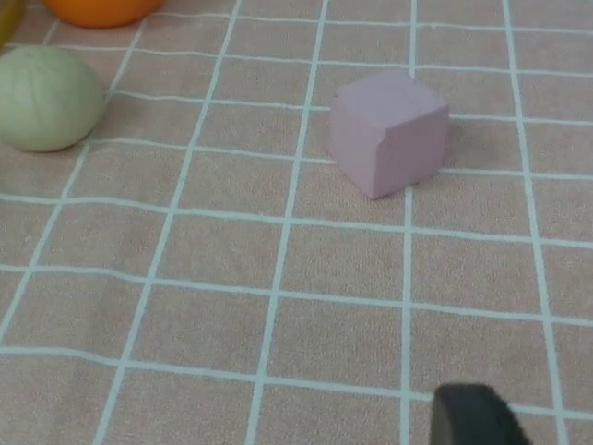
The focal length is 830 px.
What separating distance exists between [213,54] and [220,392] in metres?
0.214

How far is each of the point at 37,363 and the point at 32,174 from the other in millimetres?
107

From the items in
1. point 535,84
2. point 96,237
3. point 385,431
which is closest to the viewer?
point 385,431

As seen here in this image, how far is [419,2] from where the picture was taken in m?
0.479

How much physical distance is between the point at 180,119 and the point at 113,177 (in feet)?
0.163

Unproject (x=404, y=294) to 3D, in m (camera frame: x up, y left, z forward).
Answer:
(-0.027, -0.040, 0.317)

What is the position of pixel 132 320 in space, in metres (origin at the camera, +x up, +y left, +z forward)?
(-0.036, 0.060, 0.303)

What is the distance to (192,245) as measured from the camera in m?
0.332

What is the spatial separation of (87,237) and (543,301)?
17.7 centimetres

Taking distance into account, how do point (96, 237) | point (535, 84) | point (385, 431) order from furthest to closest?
1. point (535, 84)
2. point (96, 237)
3. point (385, 431)

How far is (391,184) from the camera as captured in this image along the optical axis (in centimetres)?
35.3

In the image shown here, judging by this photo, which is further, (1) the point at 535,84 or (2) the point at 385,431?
(1) the point at 535,84

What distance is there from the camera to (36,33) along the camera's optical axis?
0.451m

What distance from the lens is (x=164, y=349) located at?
0.294 m

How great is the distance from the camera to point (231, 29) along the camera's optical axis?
456mm

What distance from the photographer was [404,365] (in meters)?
0.292

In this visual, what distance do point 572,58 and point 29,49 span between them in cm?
26.5

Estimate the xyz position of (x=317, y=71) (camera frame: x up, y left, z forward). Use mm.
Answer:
(76, -10, 426)

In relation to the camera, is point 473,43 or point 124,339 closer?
point 124,339

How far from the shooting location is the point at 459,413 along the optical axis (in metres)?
0.108

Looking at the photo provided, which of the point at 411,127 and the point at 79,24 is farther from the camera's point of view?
the point at 79,24

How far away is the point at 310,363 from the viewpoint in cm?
29.1

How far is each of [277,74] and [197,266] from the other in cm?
13.9
